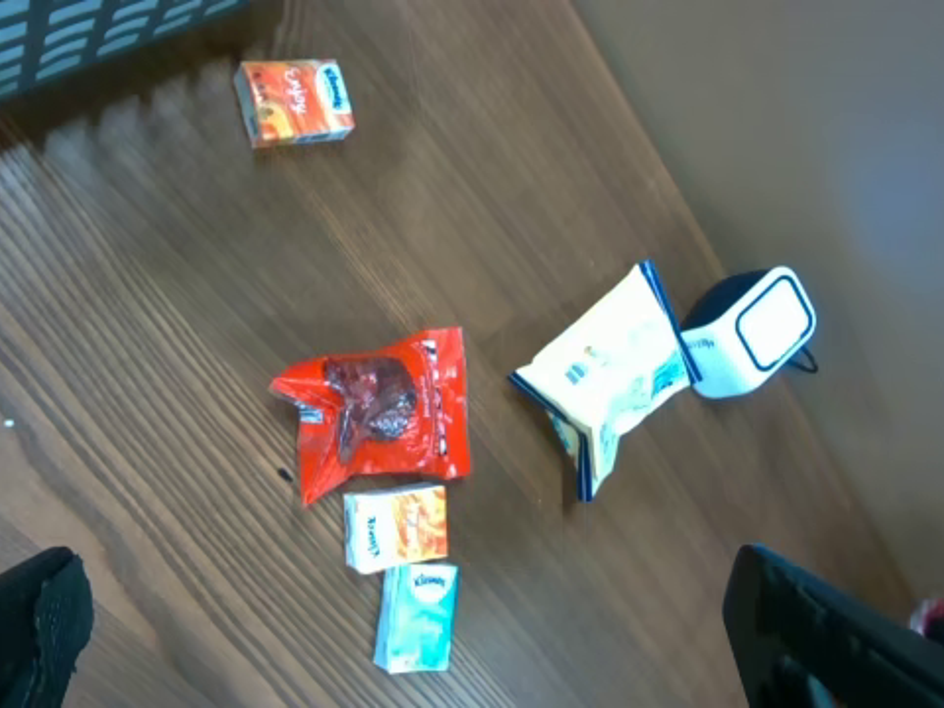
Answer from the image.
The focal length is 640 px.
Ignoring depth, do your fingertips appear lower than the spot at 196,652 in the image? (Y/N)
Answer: N.
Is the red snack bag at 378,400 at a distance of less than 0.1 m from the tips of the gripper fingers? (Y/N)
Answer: N.
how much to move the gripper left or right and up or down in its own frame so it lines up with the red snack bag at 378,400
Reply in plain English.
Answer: Aligning the claw with the red snack bag at 378,400 in the gripper's own frame takes 2 cm left and 14 cm down.
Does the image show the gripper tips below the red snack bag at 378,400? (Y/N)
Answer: Y.
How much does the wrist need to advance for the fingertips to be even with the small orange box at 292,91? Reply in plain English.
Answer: For the fingertips to be even with the small orange box at 292,91, the arm must advance 40 cm.
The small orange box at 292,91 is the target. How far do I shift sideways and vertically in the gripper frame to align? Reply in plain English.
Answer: The sideways and vertical offset from the gripper's axis to the small orange box at 292,91 is 8 cm left and 4 cm up.
